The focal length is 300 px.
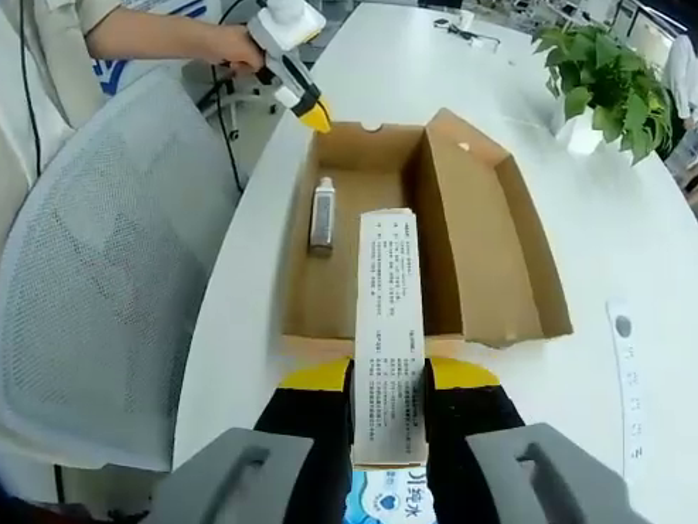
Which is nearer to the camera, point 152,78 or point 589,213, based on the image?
point 152,78

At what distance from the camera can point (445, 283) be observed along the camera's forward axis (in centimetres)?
28.3

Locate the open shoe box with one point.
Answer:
[422, 234]

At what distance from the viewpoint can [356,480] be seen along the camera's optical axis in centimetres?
22.1

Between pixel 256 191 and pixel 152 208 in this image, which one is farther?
pixel 256 191

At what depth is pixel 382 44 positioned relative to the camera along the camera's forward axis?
2.478 feet

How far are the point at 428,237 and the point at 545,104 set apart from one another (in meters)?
0.673

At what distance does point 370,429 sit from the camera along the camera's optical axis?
0.097m

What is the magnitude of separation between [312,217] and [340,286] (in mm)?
95

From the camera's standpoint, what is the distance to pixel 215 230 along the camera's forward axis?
0.385 metres

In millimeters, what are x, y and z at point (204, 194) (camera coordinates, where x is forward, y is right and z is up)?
(356, -194, 83)

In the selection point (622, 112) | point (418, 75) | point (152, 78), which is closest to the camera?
point (152, 78)

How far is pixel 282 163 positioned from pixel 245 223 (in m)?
0.125

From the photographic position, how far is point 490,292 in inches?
10.90

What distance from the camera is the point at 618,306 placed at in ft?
1.058

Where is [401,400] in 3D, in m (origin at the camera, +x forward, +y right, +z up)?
(0.102, 0.018, -0.052)

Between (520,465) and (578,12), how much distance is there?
666.9 centimetres

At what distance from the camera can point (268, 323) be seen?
12.97 inches
